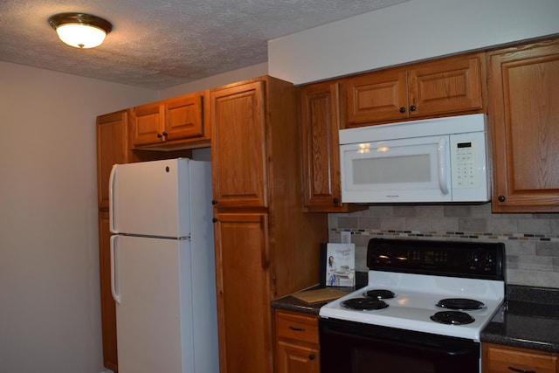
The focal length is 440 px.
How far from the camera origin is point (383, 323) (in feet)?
6.70

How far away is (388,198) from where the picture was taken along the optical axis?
2.34m

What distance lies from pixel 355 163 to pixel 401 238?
22.6 inches

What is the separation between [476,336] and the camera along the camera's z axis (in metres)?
1.81

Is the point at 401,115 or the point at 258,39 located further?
the point at 258,39

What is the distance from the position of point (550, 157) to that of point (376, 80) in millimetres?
930

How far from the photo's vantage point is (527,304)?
7.16 feet

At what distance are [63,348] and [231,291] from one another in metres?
1.58

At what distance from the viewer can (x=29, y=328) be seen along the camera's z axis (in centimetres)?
307

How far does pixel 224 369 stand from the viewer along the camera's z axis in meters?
2.67

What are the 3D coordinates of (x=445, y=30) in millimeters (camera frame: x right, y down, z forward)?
(820, -774, 2164)

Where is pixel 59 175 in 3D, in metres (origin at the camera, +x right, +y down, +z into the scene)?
(-1.65, -0.09, 3.29)

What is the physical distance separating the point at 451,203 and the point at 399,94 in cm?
64

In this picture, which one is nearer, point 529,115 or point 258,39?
point 529,115

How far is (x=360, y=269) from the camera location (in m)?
2.81

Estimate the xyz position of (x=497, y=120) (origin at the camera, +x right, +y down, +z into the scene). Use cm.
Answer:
(102, -31, 205)

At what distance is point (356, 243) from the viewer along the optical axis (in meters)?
2.84

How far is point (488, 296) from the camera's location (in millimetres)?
2275

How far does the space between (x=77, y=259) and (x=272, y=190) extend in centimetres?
186

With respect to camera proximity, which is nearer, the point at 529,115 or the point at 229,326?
the point at 529,115

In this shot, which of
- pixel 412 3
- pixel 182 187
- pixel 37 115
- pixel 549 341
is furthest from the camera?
pixel 37 115

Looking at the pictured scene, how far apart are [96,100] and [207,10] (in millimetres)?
1701

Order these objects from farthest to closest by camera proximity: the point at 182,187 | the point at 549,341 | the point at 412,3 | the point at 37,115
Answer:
the point at 37,115 → the point at 182,187 → the point at 412,3 → the point at 549,341
